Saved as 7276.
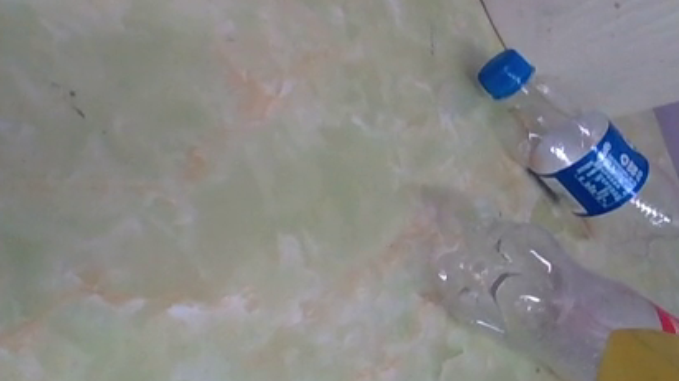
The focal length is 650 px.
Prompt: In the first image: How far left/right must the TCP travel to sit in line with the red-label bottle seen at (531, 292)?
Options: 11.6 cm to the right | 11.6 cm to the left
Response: 11.6 cm to the right

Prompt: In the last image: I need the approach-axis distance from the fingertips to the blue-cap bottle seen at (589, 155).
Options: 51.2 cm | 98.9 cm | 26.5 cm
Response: 26.5 cm

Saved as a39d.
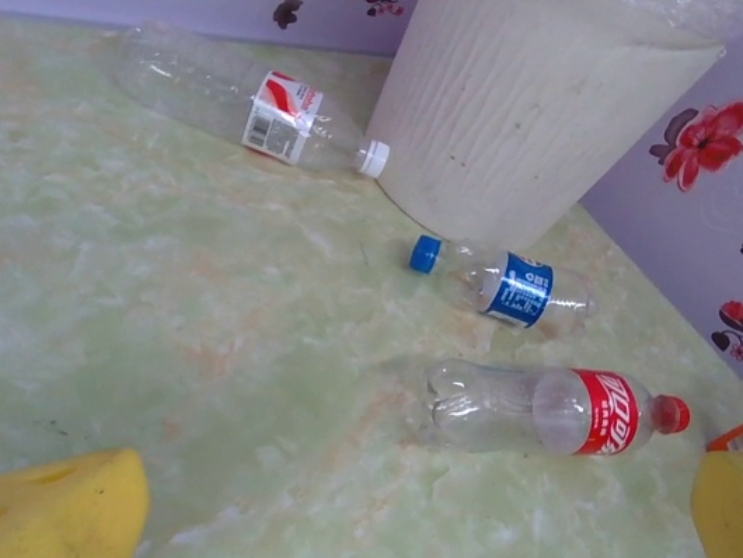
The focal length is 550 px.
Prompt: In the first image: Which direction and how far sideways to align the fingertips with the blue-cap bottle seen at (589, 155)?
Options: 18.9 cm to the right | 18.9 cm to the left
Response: 18.9 cm to the right

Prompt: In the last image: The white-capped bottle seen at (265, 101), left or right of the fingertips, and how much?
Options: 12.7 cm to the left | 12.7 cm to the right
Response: 12.7 cm to the left

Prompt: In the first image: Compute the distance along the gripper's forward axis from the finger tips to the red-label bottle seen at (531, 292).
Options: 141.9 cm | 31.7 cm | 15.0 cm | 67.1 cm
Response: 15.0 cm

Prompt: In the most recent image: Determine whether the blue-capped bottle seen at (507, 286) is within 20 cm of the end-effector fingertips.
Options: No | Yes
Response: No

